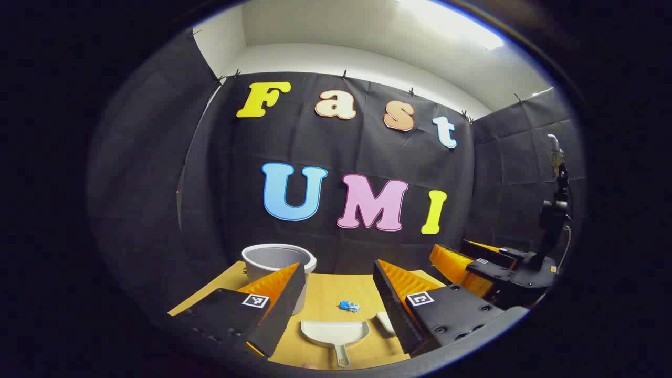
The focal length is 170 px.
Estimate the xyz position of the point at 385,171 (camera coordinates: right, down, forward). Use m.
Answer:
(0.238, -0.111, 0.781)

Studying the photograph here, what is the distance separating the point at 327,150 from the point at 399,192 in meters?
0.409

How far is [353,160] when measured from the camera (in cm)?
76.7

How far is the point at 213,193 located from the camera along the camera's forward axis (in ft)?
2.316

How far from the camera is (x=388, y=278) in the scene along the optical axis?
0.101 m

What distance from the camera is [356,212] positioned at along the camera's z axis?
29.84 inches

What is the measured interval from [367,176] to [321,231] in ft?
1.171

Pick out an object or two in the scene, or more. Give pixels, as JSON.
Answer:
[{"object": "bright light", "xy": [452, 23]}, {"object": "dustpan", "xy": [334, 334]}]

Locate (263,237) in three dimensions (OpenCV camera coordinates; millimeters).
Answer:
(-336, 240, 707)

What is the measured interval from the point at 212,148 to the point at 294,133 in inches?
19.34

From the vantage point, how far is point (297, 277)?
0.406 feet

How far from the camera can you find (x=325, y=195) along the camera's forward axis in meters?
0.748

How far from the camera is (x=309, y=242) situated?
730mm

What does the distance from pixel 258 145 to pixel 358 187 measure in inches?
21.17

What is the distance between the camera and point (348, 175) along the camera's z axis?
0.761 meters
